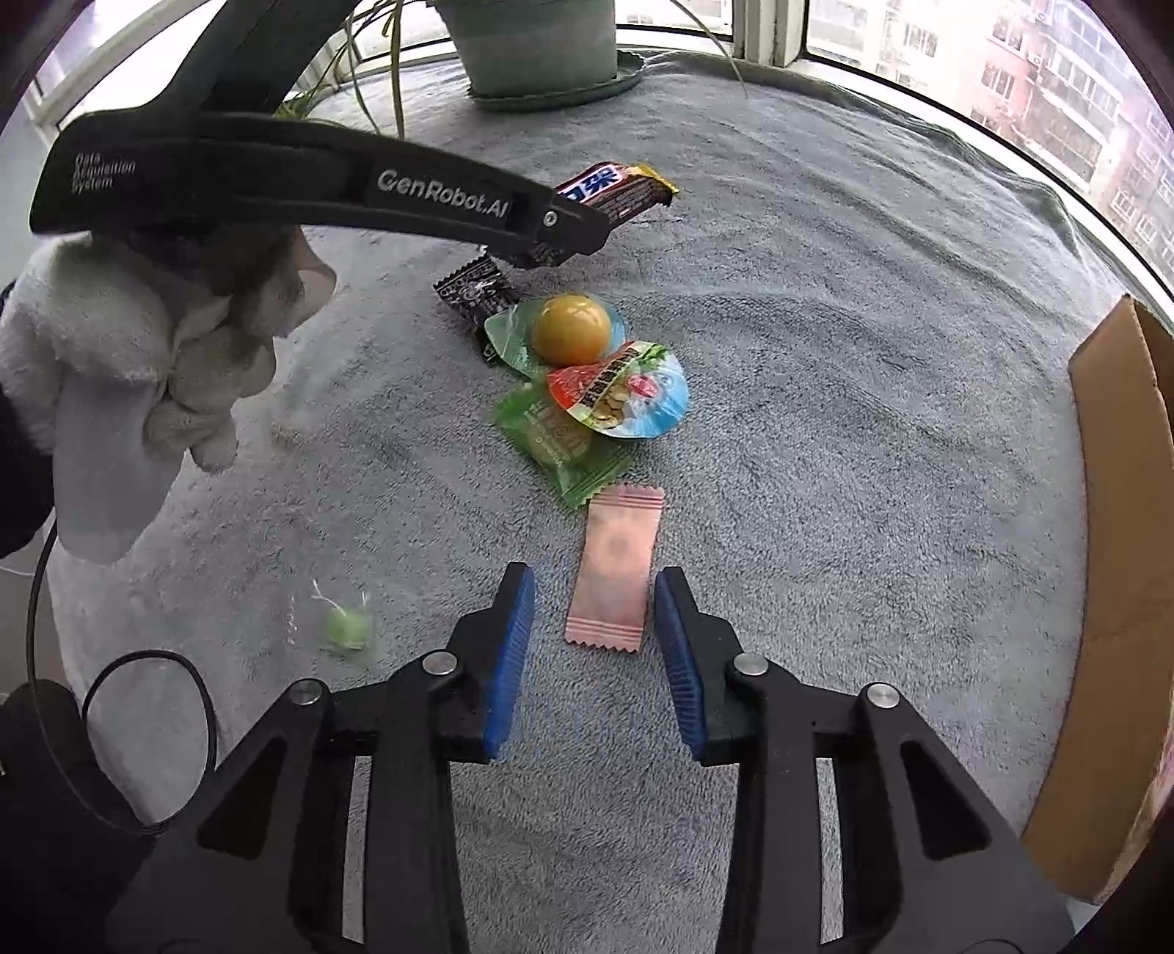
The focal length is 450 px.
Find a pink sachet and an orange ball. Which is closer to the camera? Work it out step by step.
Pink sachet: at (617, 569), depth ~ 12.9 cm
Orange ball: at (571, 329), depth ~ 15.2 cm
Depths: 12.9 < 15.2
Closer: pink sachet
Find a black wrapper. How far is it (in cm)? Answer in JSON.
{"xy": [474, 287], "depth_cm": 17.5}
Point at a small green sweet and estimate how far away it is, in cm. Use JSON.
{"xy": [345, 632], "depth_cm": 12.3}
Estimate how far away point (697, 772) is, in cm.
10.4
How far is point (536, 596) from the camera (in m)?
0.130
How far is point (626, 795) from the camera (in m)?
0.104
